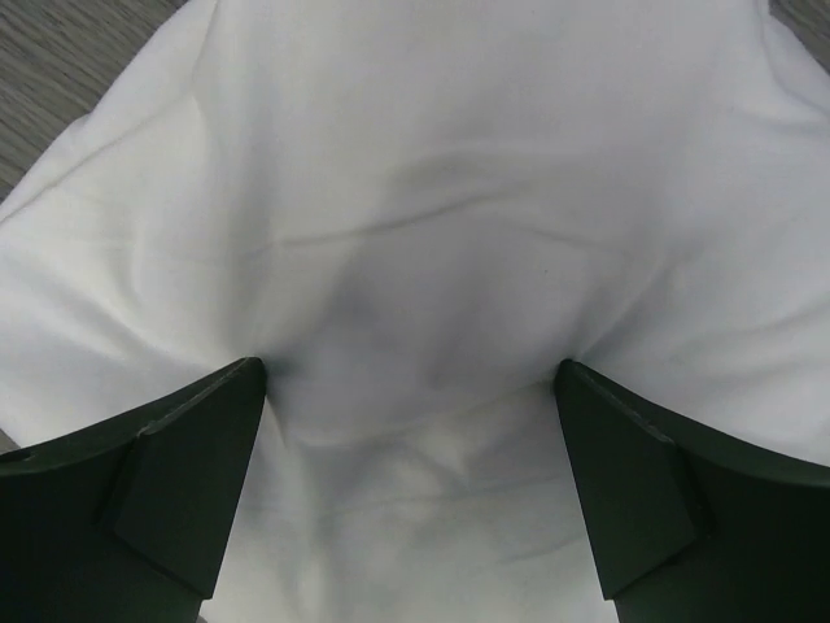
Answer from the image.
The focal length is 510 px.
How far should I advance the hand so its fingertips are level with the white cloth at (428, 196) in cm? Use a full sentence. The fingertips would draw even with the white cloth at (428, 196) after a forward move of 2.2 centimeters.
